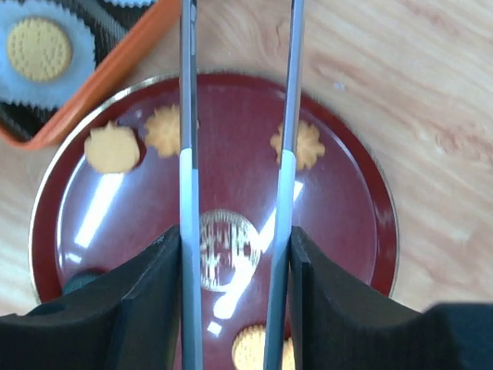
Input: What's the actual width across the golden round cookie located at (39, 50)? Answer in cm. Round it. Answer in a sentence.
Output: The true width of the golden round cookie located at (39, 50) is 5cm.
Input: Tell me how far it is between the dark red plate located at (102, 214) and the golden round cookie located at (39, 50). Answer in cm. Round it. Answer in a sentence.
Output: Measured in 3D, the distance from the dark red plate located at (102, 214) to the golden round cookie located at (39, 50) is 14cm.
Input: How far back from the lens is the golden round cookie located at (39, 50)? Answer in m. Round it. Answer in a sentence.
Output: The estimated depth of the golden round cookie located at (39, 50) from the camera is 0.30m.
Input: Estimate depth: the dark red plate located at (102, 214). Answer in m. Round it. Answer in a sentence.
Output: From the viewpoint of this photo, the dark red plate located at (102, 214) is 0.33m away.
